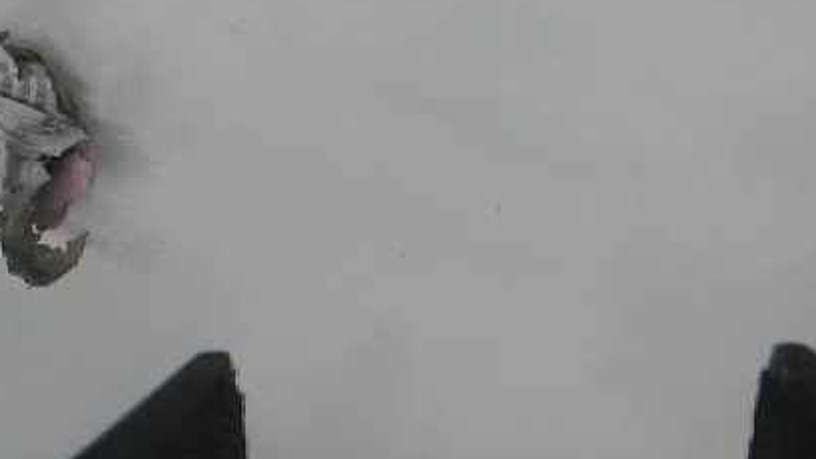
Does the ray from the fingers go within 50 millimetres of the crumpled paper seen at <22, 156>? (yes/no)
No
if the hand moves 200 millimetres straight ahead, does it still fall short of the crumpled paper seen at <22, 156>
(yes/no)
No
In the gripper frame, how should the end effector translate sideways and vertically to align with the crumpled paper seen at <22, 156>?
Left by 127 millimetres, down by 35 millimetres
